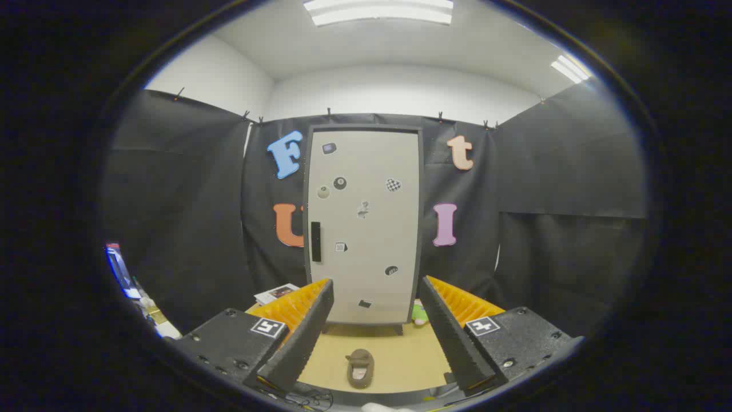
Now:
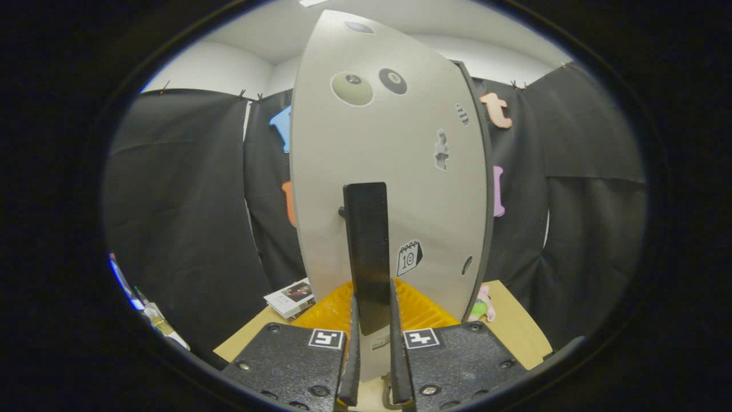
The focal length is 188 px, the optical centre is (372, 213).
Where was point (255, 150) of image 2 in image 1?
[252, 171]
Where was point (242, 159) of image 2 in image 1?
[241, 179]
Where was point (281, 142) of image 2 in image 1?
[275, 168]
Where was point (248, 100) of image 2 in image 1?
[250, 122]
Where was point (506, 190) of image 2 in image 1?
[459, 223]
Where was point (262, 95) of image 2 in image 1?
[262, 119]
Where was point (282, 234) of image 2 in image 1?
[269, 246]
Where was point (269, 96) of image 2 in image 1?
[269, 121]
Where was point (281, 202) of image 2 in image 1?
[271, 220]
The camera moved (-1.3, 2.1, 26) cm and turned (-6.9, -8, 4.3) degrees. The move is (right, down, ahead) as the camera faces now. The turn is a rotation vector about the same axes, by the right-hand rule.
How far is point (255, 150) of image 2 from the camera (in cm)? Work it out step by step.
In image 1: (252, 171)
Lens distortion: too large to triangulate
Depth by eye: about 89.1 cm
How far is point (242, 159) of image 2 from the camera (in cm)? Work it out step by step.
In image 1: (241, 179)
Lens distortion: too large to triangulate
Depth by eye: about 86.5 cm
